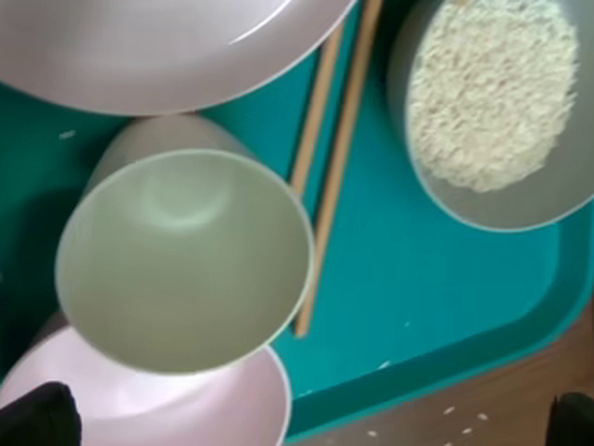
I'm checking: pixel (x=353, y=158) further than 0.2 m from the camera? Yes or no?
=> yes
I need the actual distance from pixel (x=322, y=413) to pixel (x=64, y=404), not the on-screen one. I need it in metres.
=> around 0.252 m
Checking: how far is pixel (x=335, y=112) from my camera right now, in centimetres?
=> around 26.4 cm
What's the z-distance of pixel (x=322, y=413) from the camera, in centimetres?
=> around 32.8 cm
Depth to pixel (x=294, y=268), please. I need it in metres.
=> around 0.194 m
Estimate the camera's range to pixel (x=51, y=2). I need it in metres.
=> around 0.213 m
